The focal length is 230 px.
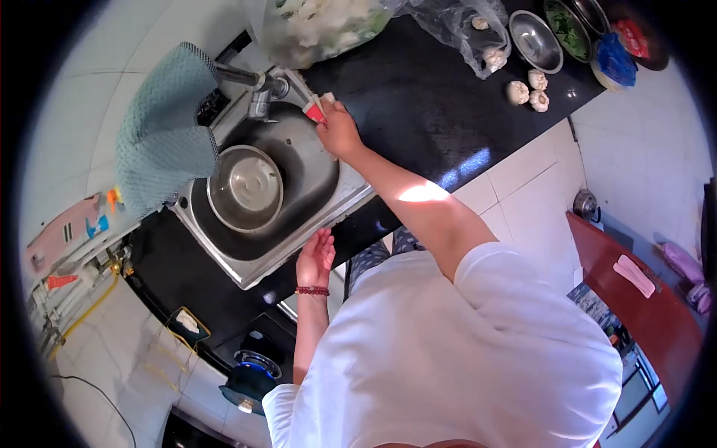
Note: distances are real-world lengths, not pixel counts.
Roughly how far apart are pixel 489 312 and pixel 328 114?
39.9cm

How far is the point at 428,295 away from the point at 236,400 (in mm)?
906

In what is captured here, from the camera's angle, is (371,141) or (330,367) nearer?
(330,367)

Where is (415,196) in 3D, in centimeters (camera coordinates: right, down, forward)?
(6.4, -5.6, 31.6)

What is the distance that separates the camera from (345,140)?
14.30 inches

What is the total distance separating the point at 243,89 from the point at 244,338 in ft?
2.931

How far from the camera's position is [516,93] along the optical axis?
37.4 centimetres

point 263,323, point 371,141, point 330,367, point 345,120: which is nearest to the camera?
point 330,367

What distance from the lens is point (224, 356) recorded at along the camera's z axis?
32.85 inches

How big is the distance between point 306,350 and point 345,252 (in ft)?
0.878

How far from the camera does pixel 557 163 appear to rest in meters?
1.138

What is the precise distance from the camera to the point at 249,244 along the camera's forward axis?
682mm

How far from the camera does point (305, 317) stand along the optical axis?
1.344ft

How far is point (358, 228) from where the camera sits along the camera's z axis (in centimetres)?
56.0

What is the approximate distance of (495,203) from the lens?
1294 mm

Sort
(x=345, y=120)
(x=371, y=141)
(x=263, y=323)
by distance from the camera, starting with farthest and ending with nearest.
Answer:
(x=263, y=323), (x=371, y=141), (x=345, y=120)

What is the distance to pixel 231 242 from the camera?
0.684m

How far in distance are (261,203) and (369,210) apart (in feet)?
1.075

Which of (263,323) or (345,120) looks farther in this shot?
(263,323)

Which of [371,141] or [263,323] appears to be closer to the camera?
[371,141]

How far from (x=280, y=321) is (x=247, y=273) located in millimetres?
219

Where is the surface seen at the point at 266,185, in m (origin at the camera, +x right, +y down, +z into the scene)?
(-0.305, -0.149, 0.620)

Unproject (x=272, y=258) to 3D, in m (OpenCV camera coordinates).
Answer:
(-0.263, 0.061, 0.580)
